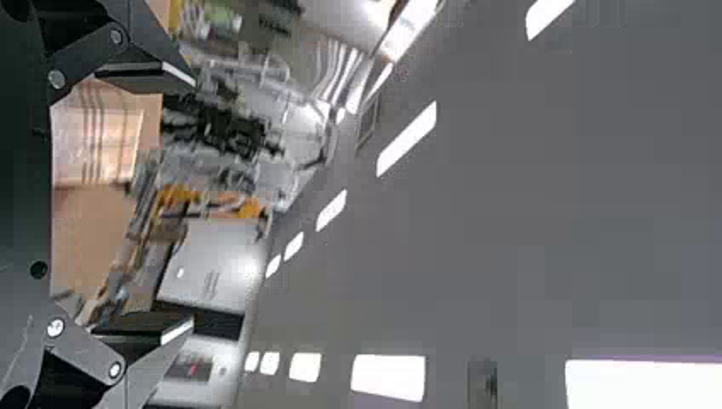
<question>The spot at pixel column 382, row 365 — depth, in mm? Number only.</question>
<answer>3206</answer>
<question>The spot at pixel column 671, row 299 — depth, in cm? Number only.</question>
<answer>139.7</answer>
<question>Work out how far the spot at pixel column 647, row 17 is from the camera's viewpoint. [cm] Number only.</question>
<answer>182.4</answer>
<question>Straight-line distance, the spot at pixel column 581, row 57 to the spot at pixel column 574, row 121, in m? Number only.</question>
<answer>0.416</answer>
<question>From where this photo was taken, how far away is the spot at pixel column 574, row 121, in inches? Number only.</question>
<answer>81.6</answer>
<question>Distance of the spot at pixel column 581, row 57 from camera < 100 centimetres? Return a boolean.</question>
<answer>False</answer>
